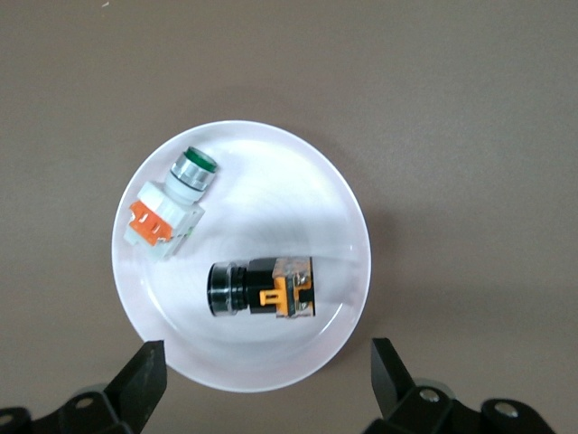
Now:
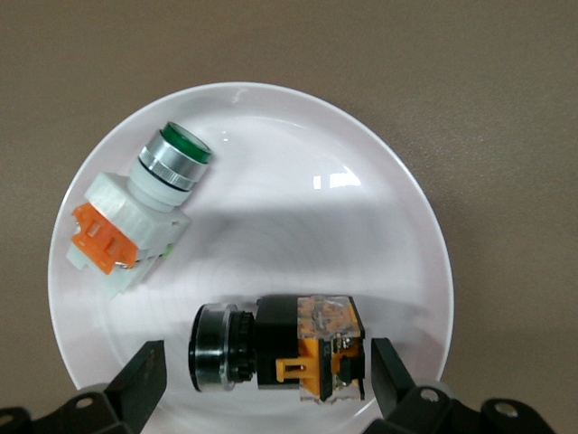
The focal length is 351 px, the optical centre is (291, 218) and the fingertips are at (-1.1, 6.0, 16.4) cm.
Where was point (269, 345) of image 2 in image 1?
[255, 282]
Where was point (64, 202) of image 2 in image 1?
[122, 201]
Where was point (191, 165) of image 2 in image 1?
[205, 174]
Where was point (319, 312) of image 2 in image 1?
[288, 265]
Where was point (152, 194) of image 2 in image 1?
[180, 193]
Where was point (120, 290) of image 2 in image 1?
[160, 258]
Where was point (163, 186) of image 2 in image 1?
[187, 188]
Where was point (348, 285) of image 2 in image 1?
[309, 250]
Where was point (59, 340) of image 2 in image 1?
[120, 291]
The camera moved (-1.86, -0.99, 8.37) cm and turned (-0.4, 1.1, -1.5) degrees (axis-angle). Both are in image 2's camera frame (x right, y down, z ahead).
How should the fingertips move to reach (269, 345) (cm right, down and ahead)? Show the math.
Match in image 1: (255, 282)
Lens distortion: small
With the camera's turn undone = (255, 282) rotated by (0.4, -1.1, 1.5) degrees = (247, 279)
Shift in y = 279 − 345 = -66 px
Pixels from centre = 279 − 218 = 61 px
Depth = (focal length × move down − pixels from centre × move ahead) ÷ shift = (351 × (-0.99) − 61 × 8.37) ÷ (-66) = (-347.49 − 510.57) ÷ (-66) = -858.06 ÷ (-66) = 13.0 cm
Right of the camera = (x − centre x) × depth ÷ focal length = (269 − 291) × 13.0 ÷ 351 = -0.8 cm
Down from the camera = (y − centre y) × depth ÷ focal length = (345 − 218) × 13.0 ÷ 351 = 4.7 cm
Offset = (right, down, depth) − fingertips = (-0.8, 4.7, 13.0) − (-1.1, 6.0, 16.4) = (0.3, -1.3, -3.4) cm
Between the fingers? maybe
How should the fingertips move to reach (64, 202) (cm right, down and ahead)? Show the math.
Match in image 1: (122, 201)
Lens distortion: small
With the camera's turn undone = (122, 201) rotated by (0.4, -1.1, 1.5) degrees = (114, 194)
Shift in x = 114 − 64 = 50 px
Pixels from centre = 114 − 291 = -177 px
Depth = (focal length × move right − pixels from centre × move ahead) ÷ shift = (351 × (-1.86) − (-177) × 8.37) ÷ 50 = (-652.86 − (-1481.49)) ÷ 50 = 828.63 ÷ 50 = 16.6 cm
Right of the camera = (x − centre x) × depth ÷ focal length = (64 − 291) × 16.6 ÷ 351 = -10.7 cm
Down from the camera = (y − centre y) × depth ÷ focal length = (202 − 218) × 16.6 ÷ 351 = -0.8 cm
Offset = (right, down, depth) − fingertips = (-10.7, -0.8, 16.6) − (-1.1, 6.0, 16.4) = (-9.6, -6.8, 0.2) cm
Between the fingers? no
